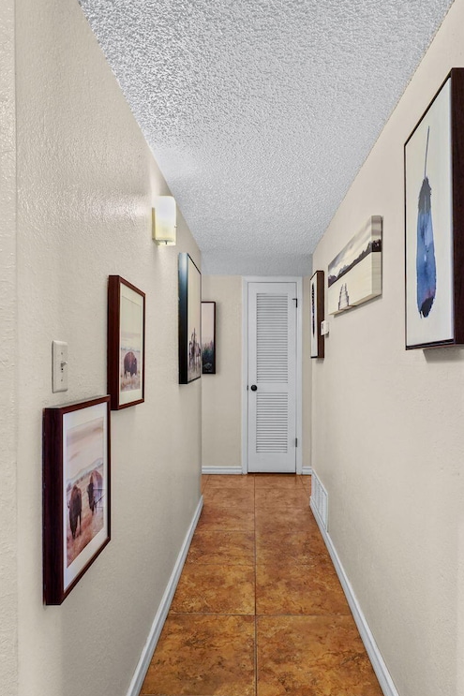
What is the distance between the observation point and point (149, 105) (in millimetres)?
1868

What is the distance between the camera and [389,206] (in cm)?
194

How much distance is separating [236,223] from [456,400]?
2.57 meters

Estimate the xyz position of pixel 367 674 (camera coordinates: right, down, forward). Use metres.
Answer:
(0.60, 1.44, 1.96)

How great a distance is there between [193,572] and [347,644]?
1.12m

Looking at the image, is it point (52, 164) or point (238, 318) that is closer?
point (52, 164)

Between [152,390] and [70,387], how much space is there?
3.19 ft

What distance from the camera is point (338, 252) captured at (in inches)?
120

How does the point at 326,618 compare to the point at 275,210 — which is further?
the point at 275,210

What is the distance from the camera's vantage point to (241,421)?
221 inches

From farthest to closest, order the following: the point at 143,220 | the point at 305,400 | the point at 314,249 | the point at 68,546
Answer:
the point at 305,400 > the point at 314,249 > the point at 143,220 > the point at 68,546

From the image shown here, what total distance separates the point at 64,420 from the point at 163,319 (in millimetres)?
1469

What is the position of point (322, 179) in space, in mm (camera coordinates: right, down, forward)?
(520, -955, 2649)

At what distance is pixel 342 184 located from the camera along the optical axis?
8.90 feet

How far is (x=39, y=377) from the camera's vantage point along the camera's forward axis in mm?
1066

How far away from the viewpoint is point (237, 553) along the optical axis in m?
3.26

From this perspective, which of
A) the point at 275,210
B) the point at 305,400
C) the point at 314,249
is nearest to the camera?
the point at 275,210

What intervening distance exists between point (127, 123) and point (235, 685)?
2.36 metres

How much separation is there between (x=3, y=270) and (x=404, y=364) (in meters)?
1.36

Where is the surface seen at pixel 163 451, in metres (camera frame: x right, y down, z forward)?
(-0.36, 0.56, 2.47)

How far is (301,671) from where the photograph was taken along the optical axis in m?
2.01

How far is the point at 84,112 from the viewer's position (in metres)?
1.37

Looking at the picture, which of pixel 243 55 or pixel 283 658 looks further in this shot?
pixel 283 658
